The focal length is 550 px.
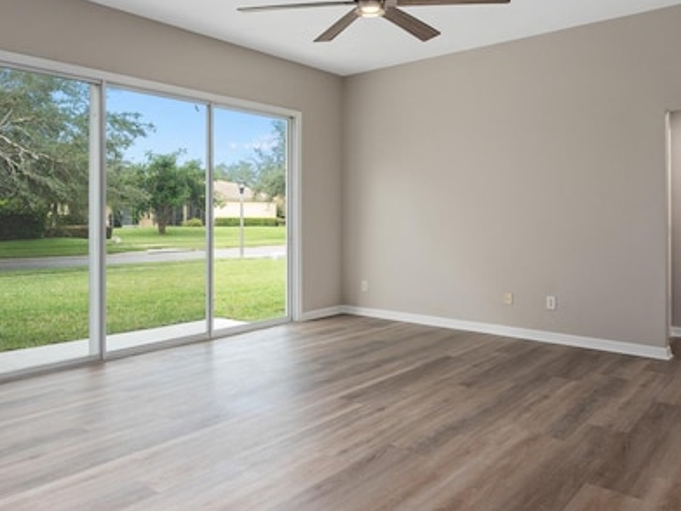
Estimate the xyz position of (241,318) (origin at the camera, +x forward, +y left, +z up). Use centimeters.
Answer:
(595, 108, -67)

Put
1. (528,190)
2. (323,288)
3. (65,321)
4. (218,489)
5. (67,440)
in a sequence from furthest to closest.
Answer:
(323,288), (528,190), (65,321), (67,440), (218,489)

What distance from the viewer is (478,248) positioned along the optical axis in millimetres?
5900

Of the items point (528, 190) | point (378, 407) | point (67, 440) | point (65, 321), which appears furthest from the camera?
point (528, 190)

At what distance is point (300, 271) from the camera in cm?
642

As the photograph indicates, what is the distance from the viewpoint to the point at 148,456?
283 cm

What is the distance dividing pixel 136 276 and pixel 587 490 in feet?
12.6

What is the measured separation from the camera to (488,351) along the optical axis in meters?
5.10

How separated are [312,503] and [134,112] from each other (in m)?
3.72

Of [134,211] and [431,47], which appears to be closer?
[134,211]

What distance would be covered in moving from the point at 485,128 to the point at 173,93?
319 centimetres

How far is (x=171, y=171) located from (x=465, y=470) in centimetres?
368

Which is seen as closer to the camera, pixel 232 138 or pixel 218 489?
pixel 218 489

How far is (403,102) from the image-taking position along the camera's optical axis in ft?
20.8

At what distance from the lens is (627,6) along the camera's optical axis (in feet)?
15.1

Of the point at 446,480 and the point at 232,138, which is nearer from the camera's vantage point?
the point at 446,480

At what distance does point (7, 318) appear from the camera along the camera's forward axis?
4.18 m

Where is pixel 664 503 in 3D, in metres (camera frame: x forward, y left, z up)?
(2.48, -1.37, -1.04)

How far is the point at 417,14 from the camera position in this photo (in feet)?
15.2

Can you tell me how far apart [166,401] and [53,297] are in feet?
5.09

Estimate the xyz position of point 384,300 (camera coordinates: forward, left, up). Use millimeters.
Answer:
(6703, -514, -532)

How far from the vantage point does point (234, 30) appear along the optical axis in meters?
5.04

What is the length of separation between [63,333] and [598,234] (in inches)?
189
